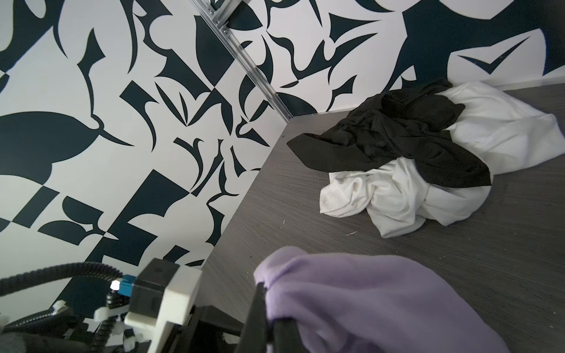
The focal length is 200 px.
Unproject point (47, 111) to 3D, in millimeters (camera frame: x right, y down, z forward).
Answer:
(-537, -151, 474)

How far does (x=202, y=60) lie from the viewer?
25.93 inches

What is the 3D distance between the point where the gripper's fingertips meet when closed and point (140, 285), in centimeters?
11.4

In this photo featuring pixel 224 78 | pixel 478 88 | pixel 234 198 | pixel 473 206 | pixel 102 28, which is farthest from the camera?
pixel 234 198

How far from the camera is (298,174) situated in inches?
23.84

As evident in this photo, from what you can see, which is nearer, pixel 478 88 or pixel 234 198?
pixel 478 88

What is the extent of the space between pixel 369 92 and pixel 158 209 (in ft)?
2.390

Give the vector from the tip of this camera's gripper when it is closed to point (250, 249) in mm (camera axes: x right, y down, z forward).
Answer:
(-58, 141, 472)

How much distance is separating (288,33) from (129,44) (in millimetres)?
439

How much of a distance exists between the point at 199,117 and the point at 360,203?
57.0cm

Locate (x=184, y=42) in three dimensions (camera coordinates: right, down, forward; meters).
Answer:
(-0.271, -0.399, 0.622)

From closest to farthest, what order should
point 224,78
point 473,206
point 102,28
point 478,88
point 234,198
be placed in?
1. point 473,206
2. point 478,88
3. point 102,28
4. point 224,78
5. point 234,198

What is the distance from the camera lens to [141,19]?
0.554 metres

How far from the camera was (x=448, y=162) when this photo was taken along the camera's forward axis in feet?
0.961

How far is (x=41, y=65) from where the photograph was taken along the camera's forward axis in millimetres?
459

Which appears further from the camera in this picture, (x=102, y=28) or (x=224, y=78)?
(x=224, y=78)

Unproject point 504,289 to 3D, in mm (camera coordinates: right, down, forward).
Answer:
(282, 125, 237)

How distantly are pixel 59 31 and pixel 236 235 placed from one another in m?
0.660

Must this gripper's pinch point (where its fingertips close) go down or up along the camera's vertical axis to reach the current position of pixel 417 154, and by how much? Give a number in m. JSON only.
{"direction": "up", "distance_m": 0.086}

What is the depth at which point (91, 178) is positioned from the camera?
1.767ft

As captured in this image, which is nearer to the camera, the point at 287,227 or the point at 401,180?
the point at 401,180

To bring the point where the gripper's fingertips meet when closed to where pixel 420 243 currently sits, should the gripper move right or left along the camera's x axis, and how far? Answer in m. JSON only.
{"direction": "right", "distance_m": 0.240}

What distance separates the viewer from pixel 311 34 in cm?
52.2

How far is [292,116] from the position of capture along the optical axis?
0.862m

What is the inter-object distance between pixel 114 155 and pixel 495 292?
31.80 inches

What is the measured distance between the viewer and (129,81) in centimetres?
55.7
